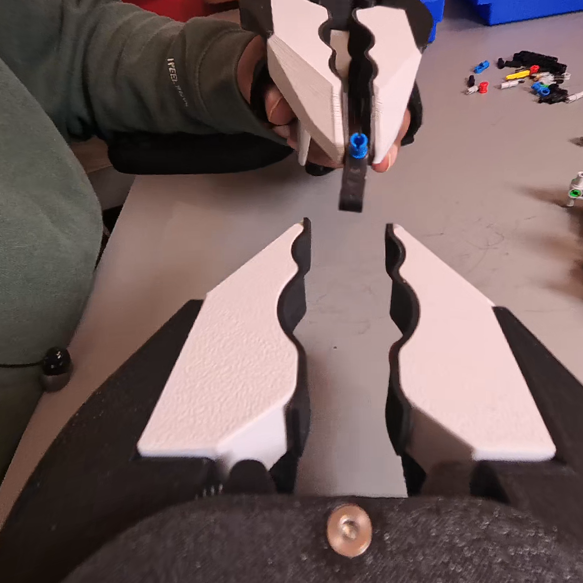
Depth estimate for pixel (470, 200), please. Use centimeters. Tell me briefly. It's about 24.3 cm away.
Estimate depth: the blue pin seen at (358, 145). Use centimeters. Tell me briefly. Close to 12.0 cm.
Order pixel (163, 250) and pixel (83, 439) by distance to the camera: which is closest? Tell me briefly. pixel (83, 439)
Calculate the distance from the blue pin seen at (358, 145) to pixel (83, 439). Use centimeters. Tell me briefly. That's roughly 10.3 cm.
Report the point-to-point distance between pixel (455, 143) and pixel (517, 560). Use centimeters. Tell me briefly. Best guess: 30.4 cm.
How much is the distance from pixel (470, 200) to pixel (481, 125) in centimeters? Tell me briefly. The distance is about 9.8 cm.
